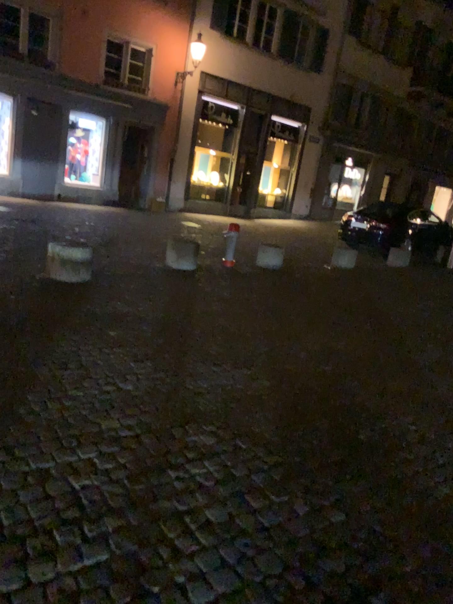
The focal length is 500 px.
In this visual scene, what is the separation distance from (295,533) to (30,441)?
4.18 ft

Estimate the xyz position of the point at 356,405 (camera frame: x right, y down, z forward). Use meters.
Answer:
(0.86, 0.73, 3.29)

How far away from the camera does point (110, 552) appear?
174 centimetres

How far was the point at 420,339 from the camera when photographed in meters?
4.93

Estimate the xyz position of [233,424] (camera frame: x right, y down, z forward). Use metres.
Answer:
(0.04, 0.72, 2.79)

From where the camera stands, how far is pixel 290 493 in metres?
2.23

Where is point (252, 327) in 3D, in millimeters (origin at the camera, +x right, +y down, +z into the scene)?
(253, 308, 4723)

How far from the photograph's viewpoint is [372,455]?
267 centimetres

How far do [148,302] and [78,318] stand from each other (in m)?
0.93

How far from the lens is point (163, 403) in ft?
9.62

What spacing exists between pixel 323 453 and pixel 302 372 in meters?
1.16

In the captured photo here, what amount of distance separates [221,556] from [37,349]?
2178mm

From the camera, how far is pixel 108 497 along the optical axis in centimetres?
202

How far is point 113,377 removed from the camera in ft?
10.5

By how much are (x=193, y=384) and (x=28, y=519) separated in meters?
1.52

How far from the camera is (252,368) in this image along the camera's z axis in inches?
146

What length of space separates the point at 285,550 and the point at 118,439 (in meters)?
1.00

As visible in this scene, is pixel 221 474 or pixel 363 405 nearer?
pixel 221 474

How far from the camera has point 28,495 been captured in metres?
1.98
